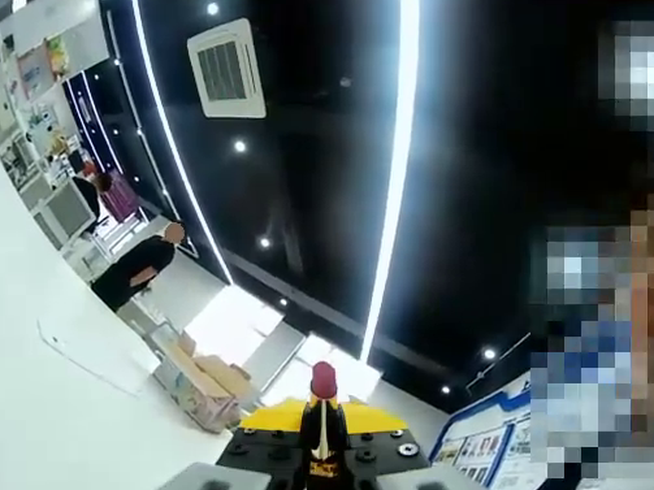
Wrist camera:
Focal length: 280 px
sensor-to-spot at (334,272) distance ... 12 feet
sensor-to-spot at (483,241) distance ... 7 feet
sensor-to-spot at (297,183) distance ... 10 feet
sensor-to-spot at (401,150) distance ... 6 feet
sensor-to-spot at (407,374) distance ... 15 feet
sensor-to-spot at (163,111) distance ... 10 feet
